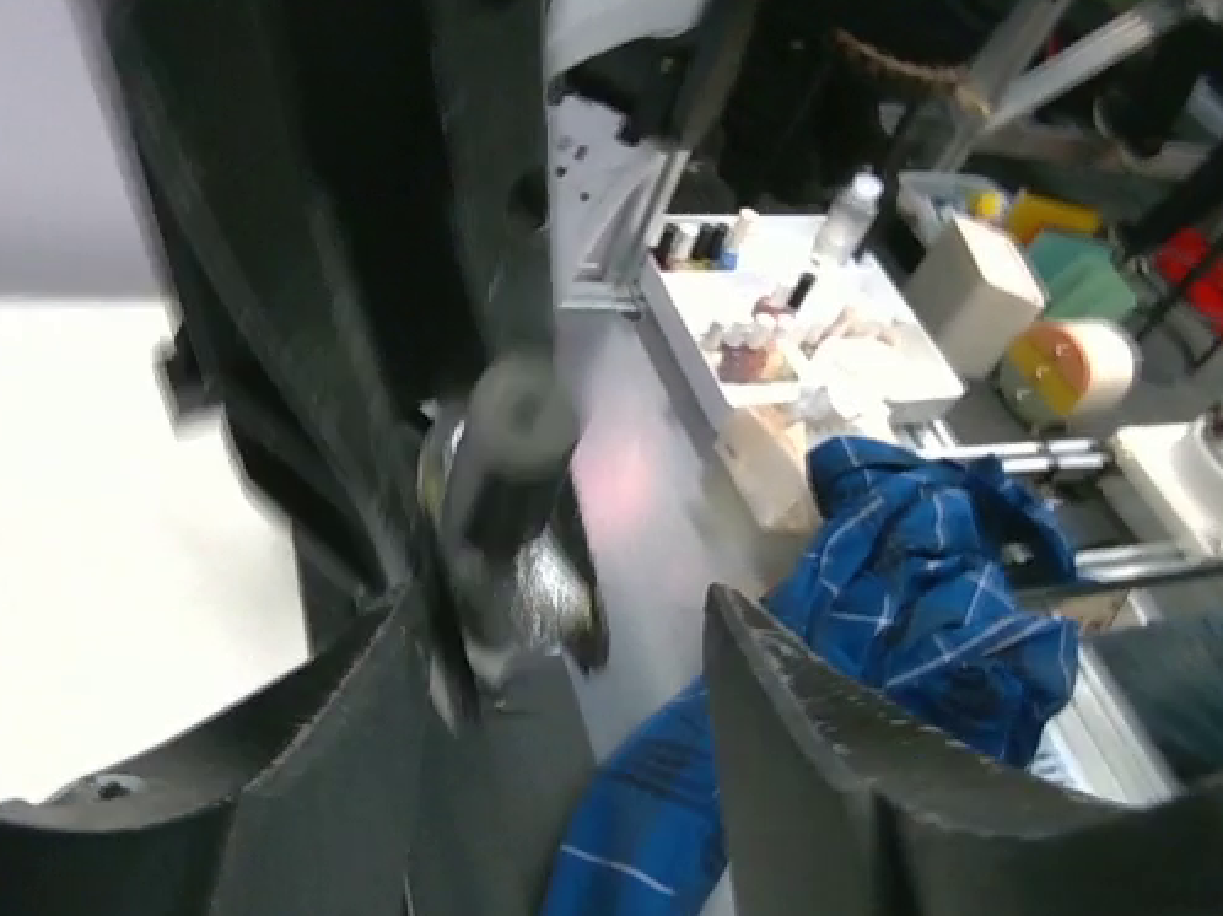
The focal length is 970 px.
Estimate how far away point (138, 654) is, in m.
0.586
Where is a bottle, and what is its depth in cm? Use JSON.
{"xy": [853, 209], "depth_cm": 96.5}
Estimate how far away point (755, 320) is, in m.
0.857
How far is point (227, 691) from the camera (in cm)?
58.7
